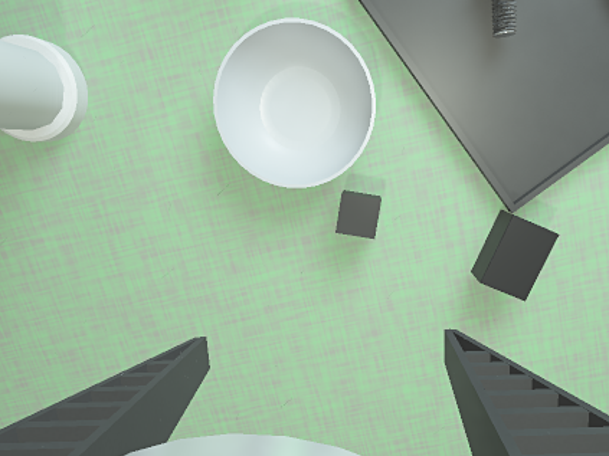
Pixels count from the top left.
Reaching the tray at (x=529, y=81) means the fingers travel 15.7 cm right, 11.9 cm up and 31.6 cm forward.
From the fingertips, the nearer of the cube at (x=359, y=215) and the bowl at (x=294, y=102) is the cube.
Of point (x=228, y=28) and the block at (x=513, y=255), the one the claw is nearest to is the block at (x=513, y=255).
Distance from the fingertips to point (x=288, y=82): 34.2 cm.
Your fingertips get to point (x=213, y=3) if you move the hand 12.2 cm left, 18.4 cm up and 32.1 cm forward.
